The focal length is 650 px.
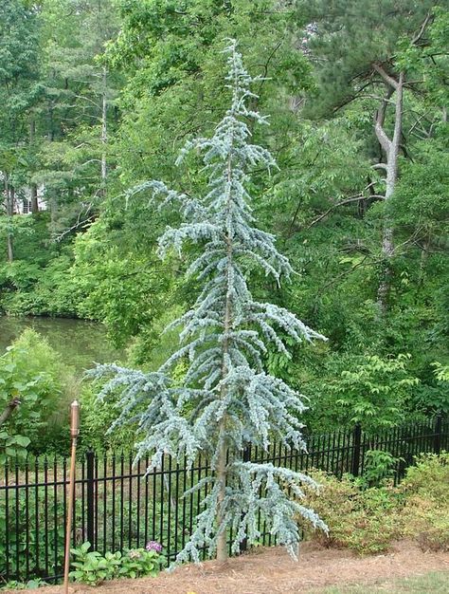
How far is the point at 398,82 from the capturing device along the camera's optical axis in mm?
14023

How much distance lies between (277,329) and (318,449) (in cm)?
270

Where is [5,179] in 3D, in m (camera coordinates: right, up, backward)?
(-12.94, 6.90, -38.53)

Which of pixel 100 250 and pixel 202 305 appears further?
pixel 100 250

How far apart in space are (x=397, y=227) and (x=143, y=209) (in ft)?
15.8

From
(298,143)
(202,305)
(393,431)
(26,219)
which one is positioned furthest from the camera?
(26,219)

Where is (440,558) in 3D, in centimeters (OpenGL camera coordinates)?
(222, -267, -669)

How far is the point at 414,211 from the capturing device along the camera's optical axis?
11469mm

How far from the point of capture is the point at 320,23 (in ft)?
44.5

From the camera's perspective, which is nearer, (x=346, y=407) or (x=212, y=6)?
(x=346, y=407)

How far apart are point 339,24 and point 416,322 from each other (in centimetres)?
615

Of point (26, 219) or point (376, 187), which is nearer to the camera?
point (376, 187)

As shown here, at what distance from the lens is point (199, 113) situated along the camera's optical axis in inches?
512

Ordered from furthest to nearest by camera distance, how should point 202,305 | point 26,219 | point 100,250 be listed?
point 26,219 → point 100,250 → point 202,305

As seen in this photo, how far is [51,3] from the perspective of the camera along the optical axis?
40125 millimetres

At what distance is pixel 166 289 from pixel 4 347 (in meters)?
13.0

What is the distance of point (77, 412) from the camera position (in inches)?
190

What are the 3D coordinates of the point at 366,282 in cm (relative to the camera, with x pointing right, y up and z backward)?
(282, 29, -1301)

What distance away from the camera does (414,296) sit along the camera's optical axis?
518 inches

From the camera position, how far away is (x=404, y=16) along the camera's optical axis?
12.8 m

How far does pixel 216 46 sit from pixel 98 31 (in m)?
24.6

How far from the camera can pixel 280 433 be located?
5.79 metres

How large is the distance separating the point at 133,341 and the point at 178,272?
507 cm
